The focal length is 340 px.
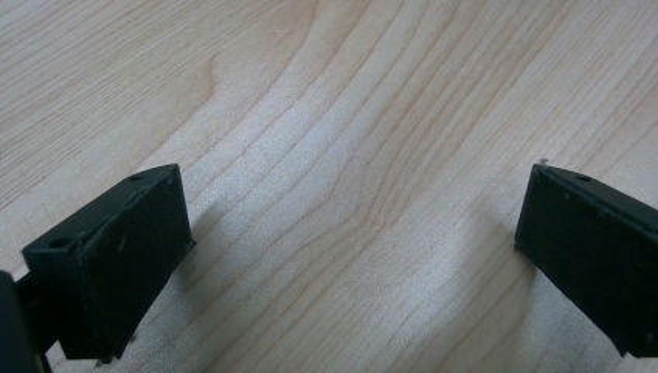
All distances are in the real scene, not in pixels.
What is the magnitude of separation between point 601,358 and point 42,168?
21.7 centimetres

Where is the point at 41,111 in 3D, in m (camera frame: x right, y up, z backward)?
(-0.121, 0.032, -0.140)

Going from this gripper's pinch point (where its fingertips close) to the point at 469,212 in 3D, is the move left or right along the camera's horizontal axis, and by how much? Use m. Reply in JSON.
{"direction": "right", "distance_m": 0.043}

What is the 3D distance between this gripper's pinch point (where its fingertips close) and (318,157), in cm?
2.8

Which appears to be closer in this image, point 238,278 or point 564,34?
point 238,278

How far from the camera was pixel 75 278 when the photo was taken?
2.16 inches

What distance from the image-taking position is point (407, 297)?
0.390 feet

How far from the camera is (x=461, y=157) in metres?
0.132

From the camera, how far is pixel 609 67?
0.473 feet

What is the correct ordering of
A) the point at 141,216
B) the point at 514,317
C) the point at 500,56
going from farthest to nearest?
1. the point at 500,56
2. the point at 514,317
3. the point at 141,216

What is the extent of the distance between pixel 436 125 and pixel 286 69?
6.7 centimetres

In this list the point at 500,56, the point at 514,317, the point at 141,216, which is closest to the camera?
the point at 141,216

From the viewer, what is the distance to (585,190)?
0.243 feet

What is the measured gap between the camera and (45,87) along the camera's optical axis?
0.143 m

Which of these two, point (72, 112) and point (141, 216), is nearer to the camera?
point (141, 216)

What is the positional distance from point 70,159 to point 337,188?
108mm

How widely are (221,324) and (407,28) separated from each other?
14.3 centimetres

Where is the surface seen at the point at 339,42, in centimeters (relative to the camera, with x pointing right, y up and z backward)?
(0.4, 6.3, -14.8)

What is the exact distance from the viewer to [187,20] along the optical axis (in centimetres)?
15.2

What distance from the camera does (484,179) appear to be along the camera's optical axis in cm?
13.0

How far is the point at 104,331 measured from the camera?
2.37 inches

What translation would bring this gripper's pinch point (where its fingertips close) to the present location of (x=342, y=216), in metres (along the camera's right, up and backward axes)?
(-0.005, -0.009, -0.015)

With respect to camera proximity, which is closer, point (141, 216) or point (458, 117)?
point (141, 216)

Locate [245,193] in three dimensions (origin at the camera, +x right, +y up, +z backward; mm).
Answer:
(-32, -3, -129)

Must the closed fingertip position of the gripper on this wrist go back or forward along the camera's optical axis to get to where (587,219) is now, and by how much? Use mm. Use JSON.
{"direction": "back", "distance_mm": 38}

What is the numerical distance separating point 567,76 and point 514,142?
0.135 feet

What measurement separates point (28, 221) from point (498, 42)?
8.10 inches
